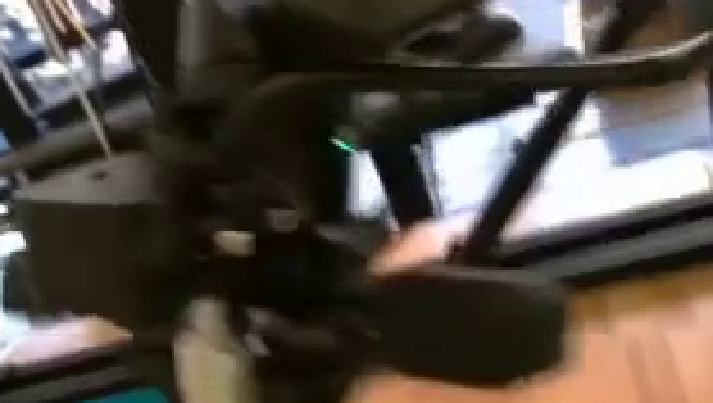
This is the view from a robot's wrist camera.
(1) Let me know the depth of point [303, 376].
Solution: 23.7 cm
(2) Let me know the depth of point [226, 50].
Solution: 23.6 cm
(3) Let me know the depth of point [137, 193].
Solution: 21.1 cm
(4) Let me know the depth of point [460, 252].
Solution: 63.4 cm
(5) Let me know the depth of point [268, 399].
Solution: 24.3 cm
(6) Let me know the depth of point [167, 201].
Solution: 20.8 cm
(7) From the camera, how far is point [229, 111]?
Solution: 23.3 cm
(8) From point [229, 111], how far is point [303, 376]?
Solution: 7.8 cm
